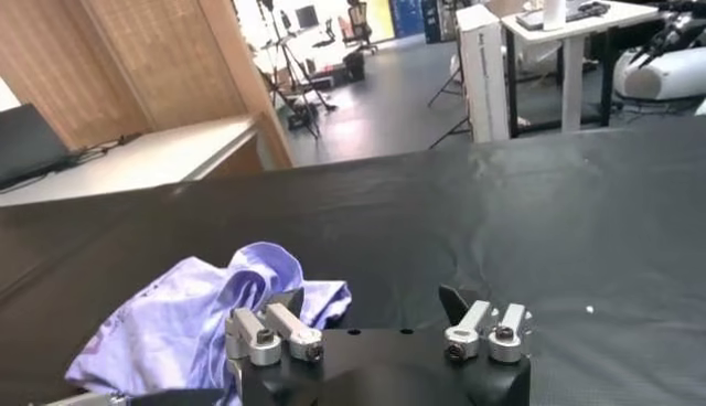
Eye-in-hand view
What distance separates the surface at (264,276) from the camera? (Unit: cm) It's roughly 33.7 cm from the lens.
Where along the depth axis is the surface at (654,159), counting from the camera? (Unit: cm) Roughly 47.4 cm from the viewpoint.
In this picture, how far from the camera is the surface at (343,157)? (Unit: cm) Around 296.8 cm.
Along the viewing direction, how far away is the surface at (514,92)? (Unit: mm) That's 2324 mm.
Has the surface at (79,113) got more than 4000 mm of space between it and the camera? No.
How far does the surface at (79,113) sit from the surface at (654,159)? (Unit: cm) Looks like 217.3 cm.
